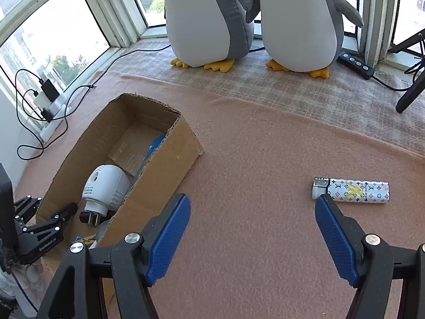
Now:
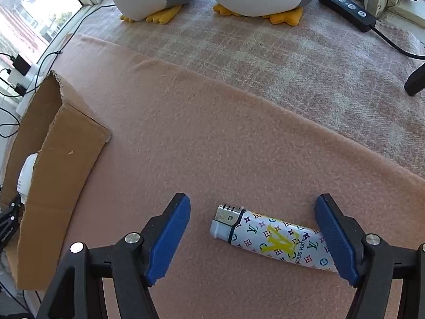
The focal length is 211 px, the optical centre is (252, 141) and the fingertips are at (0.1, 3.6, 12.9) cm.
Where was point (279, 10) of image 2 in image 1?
[318, 68]
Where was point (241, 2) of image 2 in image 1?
[293, 61]
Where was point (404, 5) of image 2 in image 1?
[390, 57]
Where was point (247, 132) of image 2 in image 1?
[317, 139]
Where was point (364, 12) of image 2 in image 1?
[366, 66]
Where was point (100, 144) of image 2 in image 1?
[195, 155]
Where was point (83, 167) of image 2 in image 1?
[180, 173]
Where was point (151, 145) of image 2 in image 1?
[248, 153]
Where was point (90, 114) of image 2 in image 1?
[192, 130]
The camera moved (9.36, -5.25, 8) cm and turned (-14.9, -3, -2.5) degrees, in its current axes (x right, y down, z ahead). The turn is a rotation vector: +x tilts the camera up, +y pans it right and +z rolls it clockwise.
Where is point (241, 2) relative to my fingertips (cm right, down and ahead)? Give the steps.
Match in image 1: (293, 61)
Lens distortion: too large to triangulate
Estimated depth: about 17.2 cm
Right of the camera: about -1.0 cm
Down from the camera: about -13.4 cm
Offset = (right, down, depth) - fingertips = (-1.0, -13.4, 17.2) - (0.1, 3.6, 12.9) = (-1.1, -17.0, 4.3) cm
Between the fingers? no
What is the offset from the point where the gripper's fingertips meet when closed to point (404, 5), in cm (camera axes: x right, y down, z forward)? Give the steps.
Match in image 1: (390, 57)
Lens distortion: significant, but it mostly cancels in the depth
Corrected for the turn = (390, 57) rotated by (14.9, 3, 2.5) degrees = (436, -13)
Shift in x = 436 - 404 = 32 px
Pixels from centre = 436 - 252 = 184 px
Depth = (focal length * move right - pixels from centre * move ahead) / shift = (211 * 9.36 - 184 * 8) / 32 = (1974.96 - 1472) / 32 = 502.96 / 32 = 15.7 cm
Right of the camera: about 17.8 cm
Down from the camera: about -15.9 cm
Offset = (right, down, depth) - fingertips = (17.8, -15.9, 15.7) - (0.1, 3.6, 12.9) = (17.7, -19.5, 2.8) cm
Between the fingers? no
